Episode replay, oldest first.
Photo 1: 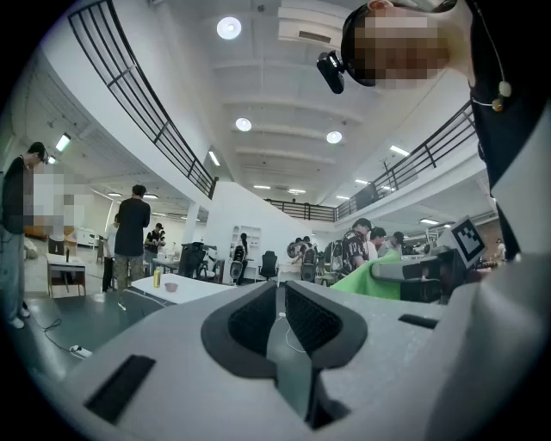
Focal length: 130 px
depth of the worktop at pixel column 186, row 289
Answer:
Approx. 0.87 metres.
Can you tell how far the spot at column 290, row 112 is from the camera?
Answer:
Approx. 3.97 metres.
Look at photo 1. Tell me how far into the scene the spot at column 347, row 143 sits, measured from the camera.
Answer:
Approx. 4.88 metres.
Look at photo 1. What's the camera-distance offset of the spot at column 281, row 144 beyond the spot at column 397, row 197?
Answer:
Approx. 2.66 metres.
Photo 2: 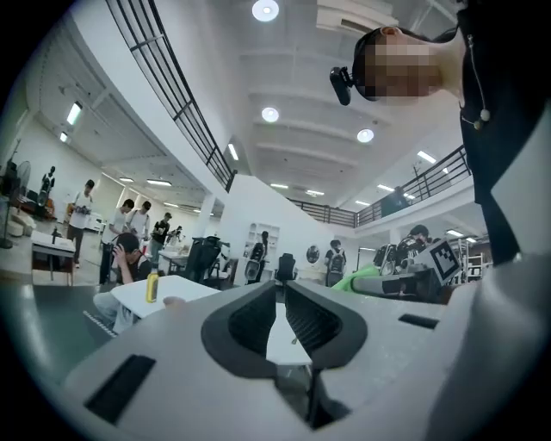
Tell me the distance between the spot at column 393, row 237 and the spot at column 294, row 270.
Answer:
Approx. 3.31 metres.
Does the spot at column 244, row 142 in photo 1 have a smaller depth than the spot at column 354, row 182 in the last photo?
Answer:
Yes.
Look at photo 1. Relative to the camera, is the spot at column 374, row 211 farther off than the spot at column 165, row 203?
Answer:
No.
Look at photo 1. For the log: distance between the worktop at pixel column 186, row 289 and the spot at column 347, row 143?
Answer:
Approx. 6.80 metres.
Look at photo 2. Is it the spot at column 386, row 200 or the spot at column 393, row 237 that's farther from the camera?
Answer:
The spot at column 386, row 200.
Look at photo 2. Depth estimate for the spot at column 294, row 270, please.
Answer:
Approx. 3.60 metres.
